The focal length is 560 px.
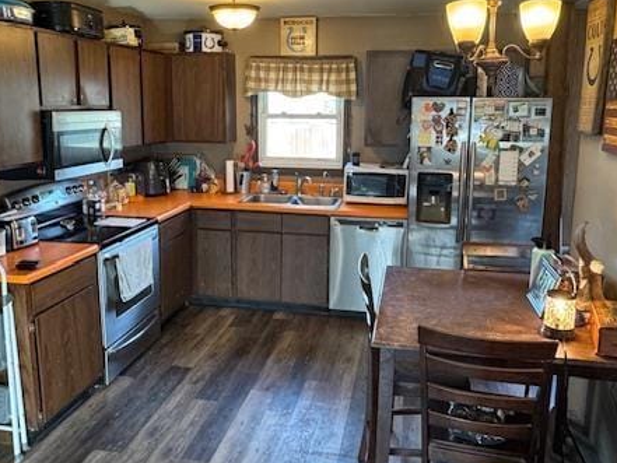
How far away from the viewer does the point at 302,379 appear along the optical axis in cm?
353

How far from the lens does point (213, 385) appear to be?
11.3 feet

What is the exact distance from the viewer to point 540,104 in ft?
12.4

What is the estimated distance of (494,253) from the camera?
400cm

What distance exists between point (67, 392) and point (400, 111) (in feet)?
10.3

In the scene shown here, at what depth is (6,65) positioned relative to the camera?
2.78 metres

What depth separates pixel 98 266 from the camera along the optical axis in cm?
321

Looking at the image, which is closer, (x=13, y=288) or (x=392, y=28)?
(x=13, y=288)

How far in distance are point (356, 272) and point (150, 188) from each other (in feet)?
6.13

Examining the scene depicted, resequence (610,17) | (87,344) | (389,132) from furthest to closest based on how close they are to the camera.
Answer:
(389,132), (87,344), (610,17)

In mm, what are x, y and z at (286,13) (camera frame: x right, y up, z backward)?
(-183, 1784, -4471)

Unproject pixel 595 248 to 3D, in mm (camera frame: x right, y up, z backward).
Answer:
(1411, -81, -2750)

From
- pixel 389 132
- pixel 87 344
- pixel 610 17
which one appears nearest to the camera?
pixel 610 17

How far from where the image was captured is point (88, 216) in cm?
379

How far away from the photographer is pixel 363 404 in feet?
10.6

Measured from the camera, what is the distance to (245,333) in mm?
4181

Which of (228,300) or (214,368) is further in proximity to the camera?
(228,300)

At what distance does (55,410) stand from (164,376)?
74cm

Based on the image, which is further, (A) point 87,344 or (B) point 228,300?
(B) point 228,300

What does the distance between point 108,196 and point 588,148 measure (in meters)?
3.32

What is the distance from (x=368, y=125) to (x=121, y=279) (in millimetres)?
2379

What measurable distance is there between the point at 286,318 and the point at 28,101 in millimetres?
2455

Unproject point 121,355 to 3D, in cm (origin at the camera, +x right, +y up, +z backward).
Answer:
(-117, -77, -349)
